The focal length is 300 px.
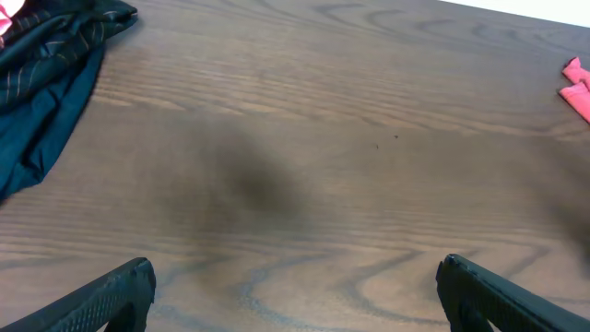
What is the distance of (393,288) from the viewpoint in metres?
0.33

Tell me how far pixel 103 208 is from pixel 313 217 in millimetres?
223

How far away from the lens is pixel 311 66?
1.528 feet

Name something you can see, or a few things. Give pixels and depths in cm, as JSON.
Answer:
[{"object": "red shirt", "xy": [576, 88], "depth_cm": 56.8}, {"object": "navy-blue garment", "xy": [37, 121], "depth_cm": 29.8}]

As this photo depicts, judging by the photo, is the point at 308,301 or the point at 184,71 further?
the point at 184,71

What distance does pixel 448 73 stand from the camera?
1.739ft

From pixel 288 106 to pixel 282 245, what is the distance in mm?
194

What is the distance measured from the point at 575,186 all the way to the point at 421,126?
0.856 ft

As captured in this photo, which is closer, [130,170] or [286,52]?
[130,170]

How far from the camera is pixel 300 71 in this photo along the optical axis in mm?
457

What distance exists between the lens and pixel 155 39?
0.43 metres

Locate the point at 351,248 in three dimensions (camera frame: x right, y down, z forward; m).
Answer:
(0.062, 0.093, 0.340)

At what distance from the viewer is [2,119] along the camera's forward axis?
0.28 metres

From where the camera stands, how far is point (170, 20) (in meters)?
0.45

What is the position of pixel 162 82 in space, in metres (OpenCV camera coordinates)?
(-0.178, -0.112, 0.395)

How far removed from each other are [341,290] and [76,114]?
35.5cm

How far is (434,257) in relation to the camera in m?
0.36

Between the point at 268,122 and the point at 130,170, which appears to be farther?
the point at 268,122
